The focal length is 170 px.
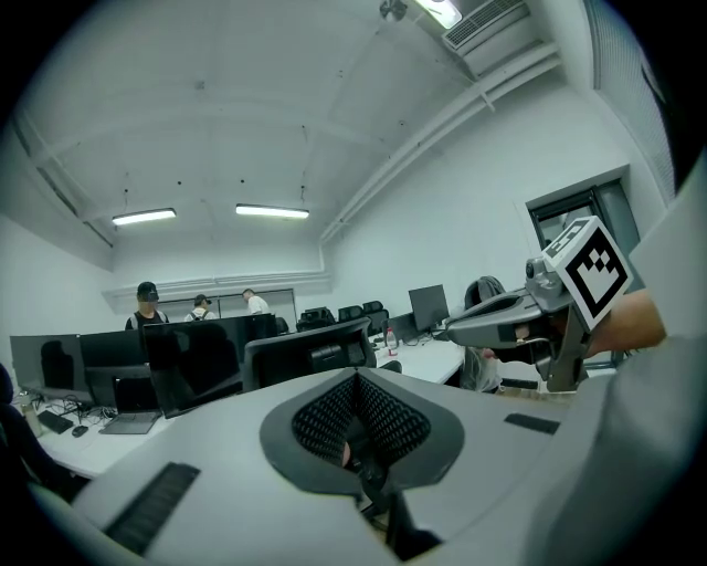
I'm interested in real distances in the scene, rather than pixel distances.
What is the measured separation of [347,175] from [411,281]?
7.268 feet

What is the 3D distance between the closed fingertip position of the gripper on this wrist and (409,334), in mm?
1469

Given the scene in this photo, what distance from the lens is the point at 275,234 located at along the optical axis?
3731mm

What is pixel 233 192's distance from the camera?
8.062 feet

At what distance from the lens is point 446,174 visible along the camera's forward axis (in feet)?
5.634

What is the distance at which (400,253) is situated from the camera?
2.511 m

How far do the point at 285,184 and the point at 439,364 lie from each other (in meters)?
3.402

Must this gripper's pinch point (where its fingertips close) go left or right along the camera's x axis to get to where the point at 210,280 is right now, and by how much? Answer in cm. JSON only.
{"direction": "left", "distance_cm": 281.8}

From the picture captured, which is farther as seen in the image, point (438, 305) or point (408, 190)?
point (408, 190)

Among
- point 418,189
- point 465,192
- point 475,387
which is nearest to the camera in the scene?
point 475,387

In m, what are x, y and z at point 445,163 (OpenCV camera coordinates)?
(1.190, -1.547, 1.691)

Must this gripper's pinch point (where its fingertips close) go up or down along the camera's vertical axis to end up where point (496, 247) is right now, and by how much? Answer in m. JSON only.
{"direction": "up", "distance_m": 0.435}

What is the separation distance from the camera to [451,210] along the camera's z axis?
175.9cm

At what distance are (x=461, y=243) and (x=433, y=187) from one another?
2.818 feet

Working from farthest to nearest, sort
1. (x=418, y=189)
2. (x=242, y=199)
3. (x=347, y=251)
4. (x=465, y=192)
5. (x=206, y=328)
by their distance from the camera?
(x=347, y=251) > (x=242, y=199) > (x=418, y=189) > (x=465, y=192) > (x=206, y=328)

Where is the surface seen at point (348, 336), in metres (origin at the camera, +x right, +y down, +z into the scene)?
(-0.010, 0.132, 0.406)

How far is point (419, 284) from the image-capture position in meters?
2.260

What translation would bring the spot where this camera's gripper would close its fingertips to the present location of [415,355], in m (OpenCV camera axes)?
(0.448, 0.462, 0.994)

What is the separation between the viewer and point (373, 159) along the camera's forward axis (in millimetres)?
2458

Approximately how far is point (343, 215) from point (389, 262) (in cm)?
126.2

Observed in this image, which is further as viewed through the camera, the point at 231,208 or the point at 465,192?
the point at 231,208

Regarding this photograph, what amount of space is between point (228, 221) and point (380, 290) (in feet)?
11.891

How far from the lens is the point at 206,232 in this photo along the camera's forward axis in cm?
290.8

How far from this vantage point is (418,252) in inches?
88.03

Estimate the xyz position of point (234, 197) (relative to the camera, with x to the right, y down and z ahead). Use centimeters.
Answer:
(-222.3, -163.9, 255.6)

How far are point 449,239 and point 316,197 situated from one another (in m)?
2.680

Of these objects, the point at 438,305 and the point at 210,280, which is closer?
the point at 438,305
